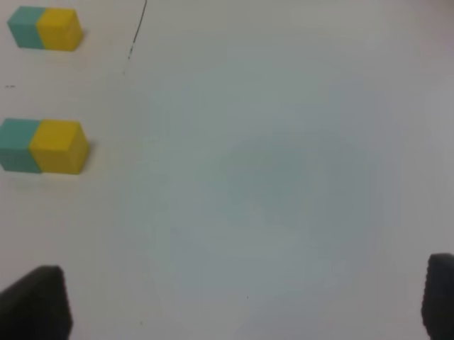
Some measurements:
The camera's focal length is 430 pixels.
<question>The yellow cube located at column 59, row 146 sideways from the fingers: how far? Tell me briefly.</question>
<answer>16.7 cm left.</answer>
<question>Depth to the yellow cube located at column 59, row 146, please. Answer in a sentence.</question>
<answer>The yellow cube located at column 59, row 146 sits about 42.4 cm away.</answer>
<question>What depth would a depth sensor at the camera report for the teal cube located at column 16, row 131? Tell me briefly.</question>
<answer>About 43.9 cm from the camera.</answer>
<question>Does the teal cube located at column 16, row 131 appear on the left or right relative to the tool tip? Tell me briefly.</question>
<answer>Left, judging by the image.</answer>
